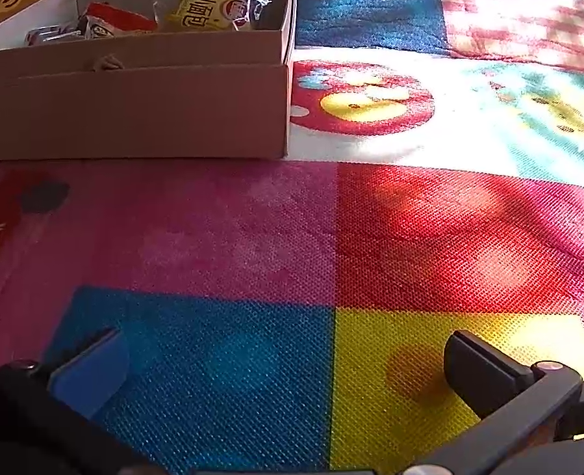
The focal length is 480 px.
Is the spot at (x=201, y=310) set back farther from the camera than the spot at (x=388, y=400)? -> yes
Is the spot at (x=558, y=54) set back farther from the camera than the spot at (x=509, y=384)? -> yes
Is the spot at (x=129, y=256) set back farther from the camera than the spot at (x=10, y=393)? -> yes
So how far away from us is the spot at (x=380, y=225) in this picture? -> 21.2 cm
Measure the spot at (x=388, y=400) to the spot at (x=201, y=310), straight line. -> 7.3 cm
